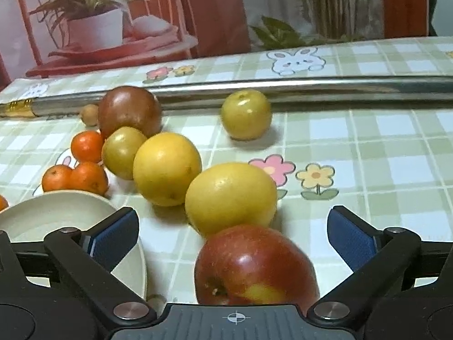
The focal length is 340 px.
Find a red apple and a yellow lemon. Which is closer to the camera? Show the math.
Red apple: at (246, 263), depth ≈ 14.9 cm
Yellow lemon: at (234, 193), depth ≈ 20.3 cm
Depths: 14.9 < 20.3
Closer: red apple
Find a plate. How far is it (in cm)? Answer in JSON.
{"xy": [33, 218], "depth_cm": 25.7}
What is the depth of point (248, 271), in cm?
14.6
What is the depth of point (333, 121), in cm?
31.9
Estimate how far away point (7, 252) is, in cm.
7.0
